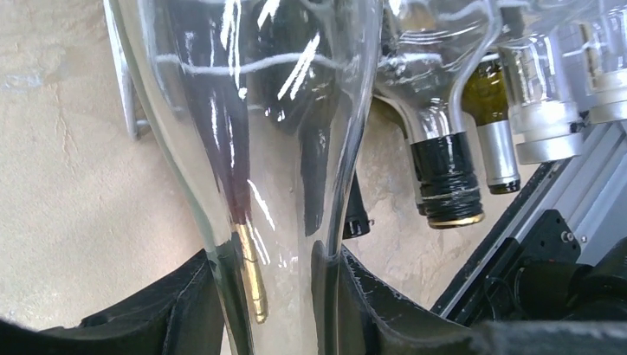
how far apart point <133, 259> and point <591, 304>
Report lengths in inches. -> Estimated: 14.5 inches.
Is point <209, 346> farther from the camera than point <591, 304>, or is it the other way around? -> My answer is point <591, 304>.
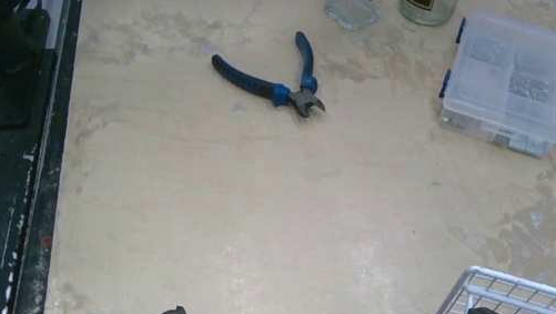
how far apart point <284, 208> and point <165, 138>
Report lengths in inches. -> Estimated: 6.0 inches.
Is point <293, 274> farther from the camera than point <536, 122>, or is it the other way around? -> My answer is point <536, 122>.
